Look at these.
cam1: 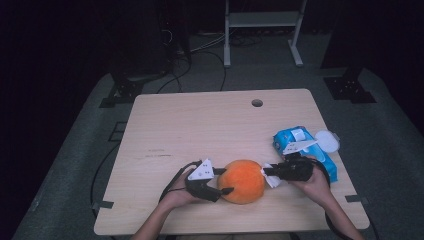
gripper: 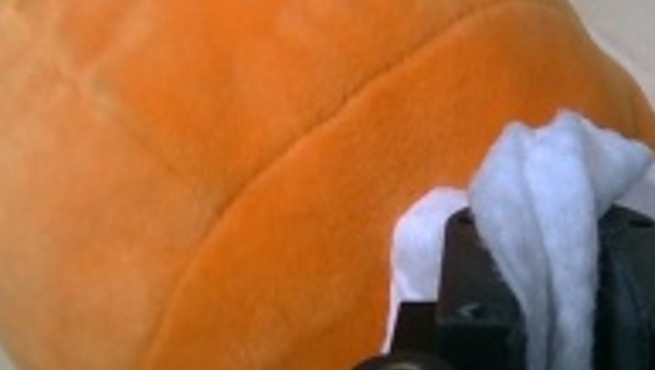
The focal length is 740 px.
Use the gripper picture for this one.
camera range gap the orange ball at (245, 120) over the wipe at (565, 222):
3.1 centimeters
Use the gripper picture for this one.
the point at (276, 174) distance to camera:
11.4 centimeters
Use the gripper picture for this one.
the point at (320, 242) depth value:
9.7 centimeters
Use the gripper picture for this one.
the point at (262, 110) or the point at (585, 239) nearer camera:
The point at (585, 239)
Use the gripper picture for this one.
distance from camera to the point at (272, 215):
11.4 centimeters
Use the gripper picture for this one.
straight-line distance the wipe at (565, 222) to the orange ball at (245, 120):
5.2 centimeters
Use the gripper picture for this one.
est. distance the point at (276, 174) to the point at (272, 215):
0.6 centimeters
